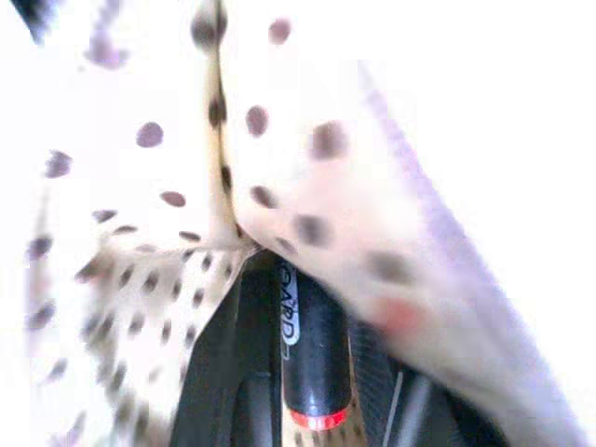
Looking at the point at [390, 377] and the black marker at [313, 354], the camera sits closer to the point at [390, 377].
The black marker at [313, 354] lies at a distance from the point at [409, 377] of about 3.4 centimetres.
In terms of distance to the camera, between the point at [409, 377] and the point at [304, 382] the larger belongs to the point at [304, 382].
